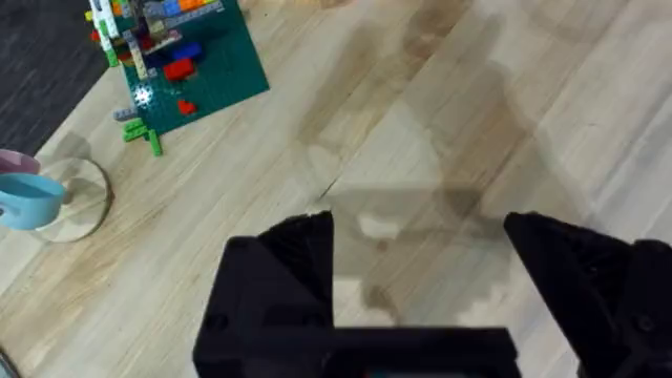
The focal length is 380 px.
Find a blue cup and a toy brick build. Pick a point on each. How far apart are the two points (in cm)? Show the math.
Blue cup: at (32, 193), depth ≈ 34.8 cm
Toy brick build: at (179, 41), depth ≈ 45.7 cm
Gap across the image ≈ 20.3 cm
Depth gap = 45.7 − 34.8 = 10.9 cm
Total distance = √(gap across the image² + depth gap²) = √(20.3² + 10.9²) = 23.0 cm
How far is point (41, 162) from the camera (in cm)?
46.7
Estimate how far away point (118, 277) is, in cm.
43.4
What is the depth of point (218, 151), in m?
0.44
